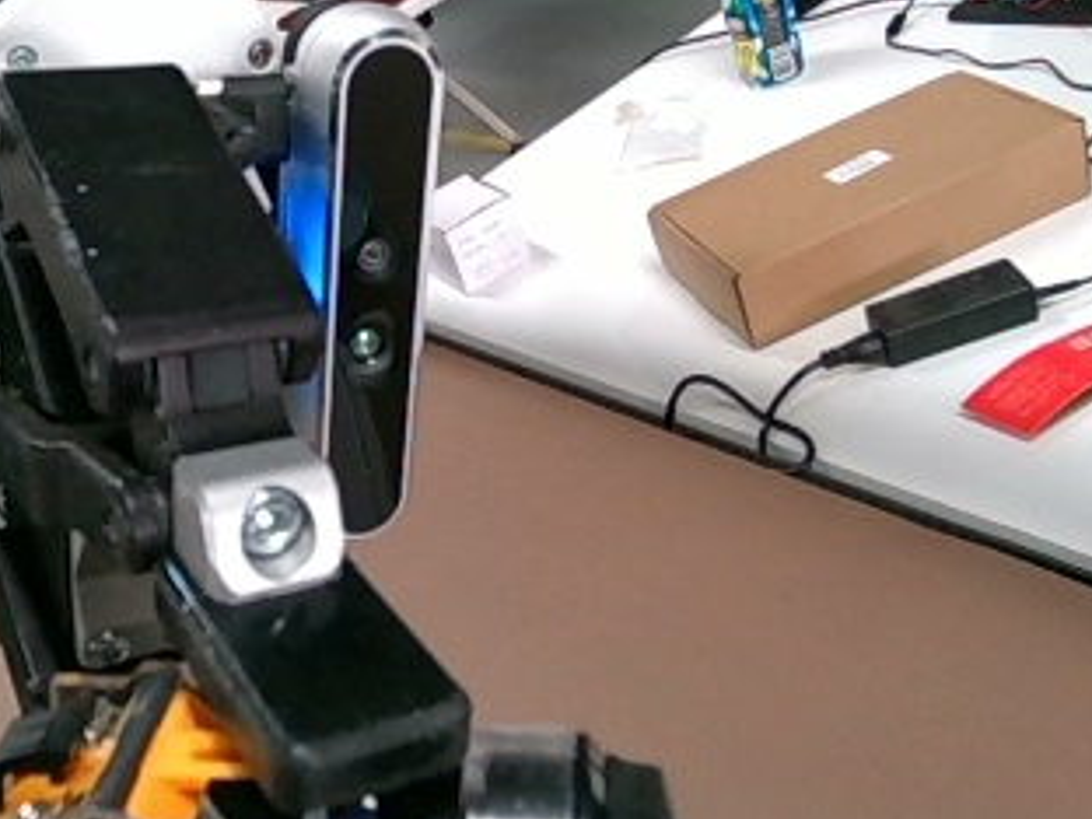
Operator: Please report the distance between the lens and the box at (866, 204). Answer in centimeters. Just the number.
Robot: 104.1
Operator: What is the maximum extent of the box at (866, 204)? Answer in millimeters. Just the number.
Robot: 320
